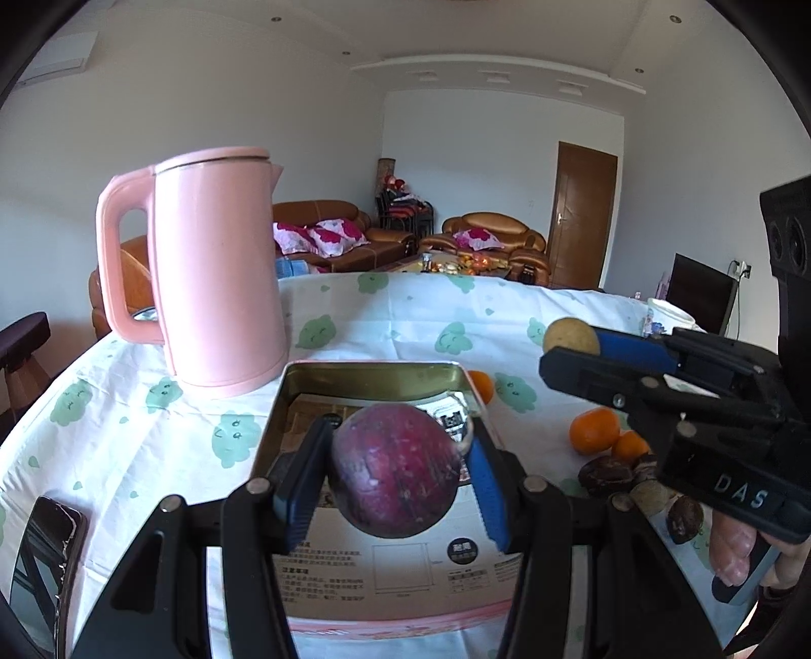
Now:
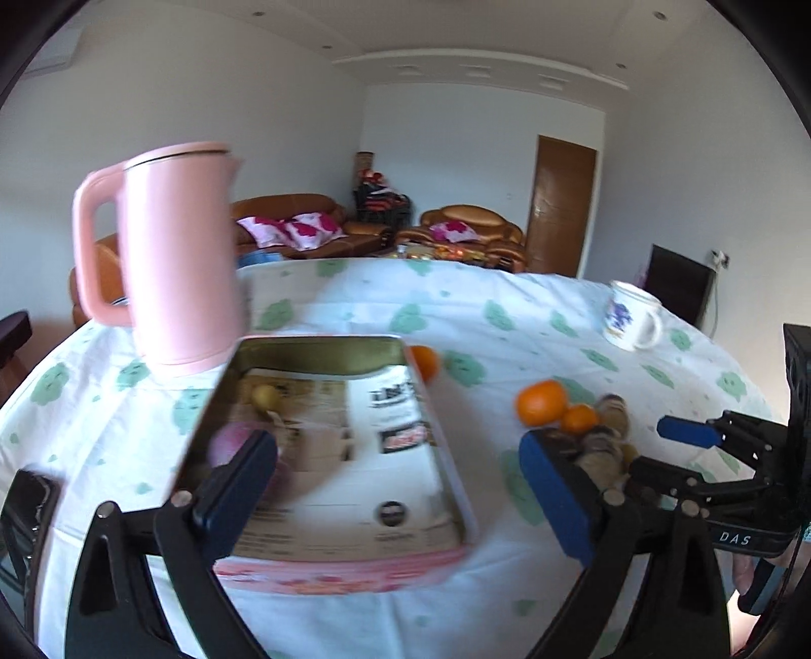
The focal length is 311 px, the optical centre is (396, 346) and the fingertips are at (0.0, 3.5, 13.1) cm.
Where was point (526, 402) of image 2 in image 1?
[582, 429]
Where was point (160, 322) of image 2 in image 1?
[196, 339]
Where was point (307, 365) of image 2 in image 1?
[359, 391]
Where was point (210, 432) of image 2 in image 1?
[266, 463]
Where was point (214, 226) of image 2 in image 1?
[256, 236]
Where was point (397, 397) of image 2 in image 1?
[457, 425]
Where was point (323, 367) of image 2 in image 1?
[375, 392]
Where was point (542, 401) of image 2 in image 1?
[596, 429]
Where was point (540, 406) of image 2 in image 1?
[594, 434]
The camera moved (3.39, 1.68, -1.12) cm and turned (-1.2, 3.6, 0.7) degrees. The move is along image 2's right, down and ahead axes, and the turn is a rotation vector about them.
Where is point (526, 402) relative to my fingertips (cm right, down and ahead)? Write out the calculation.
In image 1: (582, 429)
Lens distortion: too large to triangulate
Estimated depth: about 23.6 cm
Right of the camera: about 10.7 cm
Down from the camera: about 4.5 cm
Offset = (right, down, depth) - fingertips = (10.7, 4.5, 23.6) - (0.0, 3.5, 13.1) = (10.7, 1.0, 10.5) cm
Between the fingers? no
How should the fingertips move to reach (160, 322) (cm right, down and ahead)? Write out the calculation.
In image 1: (196, 339)
Lens distortion: too large to triangulate
Estimated depth: about 24.1 cm
Right of the camera: about -23.3 cm
Down from the camera: about -2.4 cm
Offset = (right, down, depth) - fingertips = (-23.3, -2.4, 24.1) - (0.0, 3.5, 13.1) = (-23.3, -5.9, 11.0) cm
Between the fingers? no
